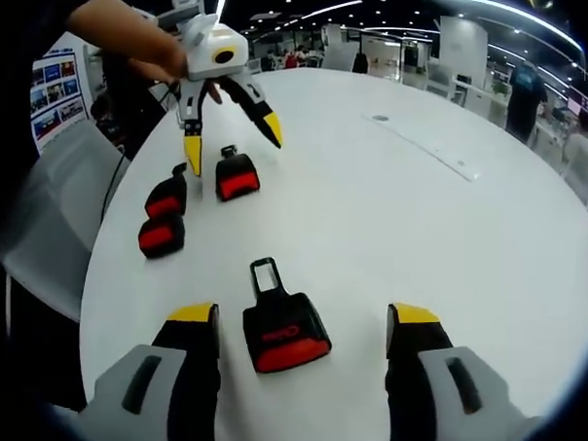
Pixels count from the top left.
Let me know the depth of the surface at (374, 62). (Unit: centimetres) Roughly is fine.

395 cm.

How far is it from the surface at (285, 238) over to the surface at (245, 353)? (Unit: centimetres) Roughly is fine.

11 cm.

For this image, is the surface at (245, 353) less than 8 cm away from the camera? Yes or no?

No.

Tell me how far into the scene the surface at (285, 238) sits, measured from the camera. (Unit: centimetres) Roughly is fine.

20 cm.

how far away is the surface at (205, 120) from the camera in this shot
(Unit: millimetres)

558 mm.

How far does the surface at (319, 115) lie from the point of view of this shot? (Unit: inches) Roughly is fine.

18 in.

